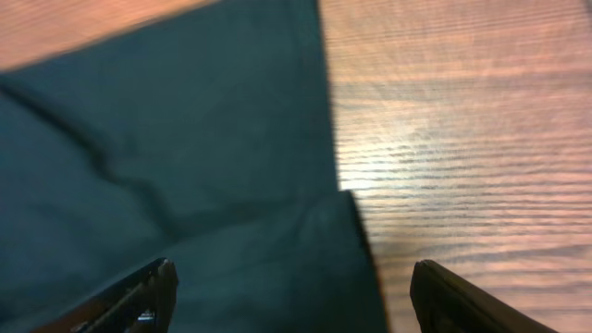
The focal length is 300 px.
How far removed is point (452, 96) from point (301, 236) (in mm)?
119

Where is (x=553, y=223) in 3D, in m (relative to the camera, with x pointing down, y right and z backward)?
(0.029, 0.129, -0.147)

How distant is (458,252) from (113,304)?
0.511ft

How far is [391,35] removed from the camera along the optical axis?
0.186m

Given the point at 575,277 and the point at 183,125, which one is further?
the point at 183,125

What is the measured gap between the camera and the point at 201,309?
0.612 ft

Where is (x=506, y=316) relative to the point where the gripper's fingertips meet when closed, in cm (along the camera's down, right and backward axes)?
(-0.5, 4.3, 3.6)

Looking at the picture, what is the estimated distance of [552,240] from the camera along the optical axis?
146 mm

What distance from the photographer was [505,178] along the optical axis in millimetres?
156

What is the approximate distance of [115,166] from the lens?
0.224 metres

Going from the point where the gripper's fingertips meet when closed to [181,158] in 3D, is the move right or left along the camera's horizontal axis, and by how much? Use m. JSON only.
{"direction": "left", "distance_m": 0.078}

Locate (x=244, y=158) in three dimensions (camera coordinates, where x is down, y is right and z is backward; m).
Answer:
(-0.004, -0.032, -0.197)

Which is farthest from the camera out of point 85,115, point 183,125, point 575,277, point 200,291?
point 85,115

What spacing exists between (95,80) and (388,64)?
0.756 feet

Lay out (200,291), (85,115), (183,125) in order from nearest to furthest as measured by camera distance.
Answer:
(200,291), (183,125), (85,115)

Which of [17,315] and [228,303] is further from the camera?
[17,315]

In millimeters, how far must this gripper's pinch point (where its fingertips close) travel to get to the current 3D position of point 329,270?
82

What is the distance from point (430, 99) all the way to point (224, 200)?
14.0cm

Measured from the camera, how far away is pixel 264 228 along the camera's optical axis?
0.185 meters

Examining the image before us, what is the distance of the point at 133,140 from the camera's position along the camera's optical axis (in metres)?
0.224

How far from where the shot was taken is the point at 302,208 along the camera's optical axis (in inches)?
7.13

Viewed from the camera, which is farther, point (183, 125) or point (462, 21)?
point (183, 125)

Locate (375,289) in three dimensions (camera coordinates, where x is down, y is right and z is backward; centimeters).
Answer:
(6.7, 4.5, -16.3)

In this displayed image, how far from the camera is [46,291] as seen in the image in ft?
0.722

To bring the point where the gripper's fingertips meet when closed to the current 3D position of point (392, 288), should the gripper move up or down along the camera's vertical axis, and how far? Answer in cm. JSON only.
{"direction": "down", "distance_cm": 3.1}

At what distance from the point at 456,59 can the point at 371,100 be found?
5.3cm

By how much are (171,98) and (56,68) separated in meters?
0.128
